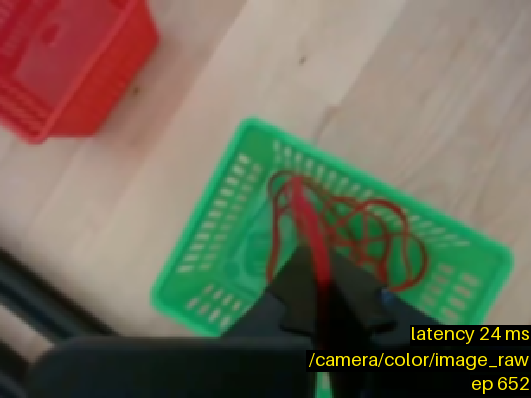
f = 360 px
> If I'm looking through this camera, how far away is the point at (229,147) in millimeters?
181 millimetres.
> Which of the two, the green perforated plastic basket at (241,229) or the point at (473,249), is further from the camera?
The green perforated plastic basket at (241,229).
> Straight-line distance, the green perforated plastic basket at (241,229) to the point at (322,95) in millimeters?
103 millimetres.
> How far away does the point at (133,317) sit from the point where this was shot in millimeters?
242 millimetres.
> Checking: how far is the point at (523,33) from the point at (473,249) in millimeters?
153 millimetres.
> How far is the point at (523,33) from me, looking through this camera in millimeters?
223 millimetres.
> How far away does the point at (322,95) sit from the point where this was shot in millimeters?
235 millimetres.
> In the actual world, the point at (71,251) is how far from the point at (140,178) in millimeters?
70 millimetres.
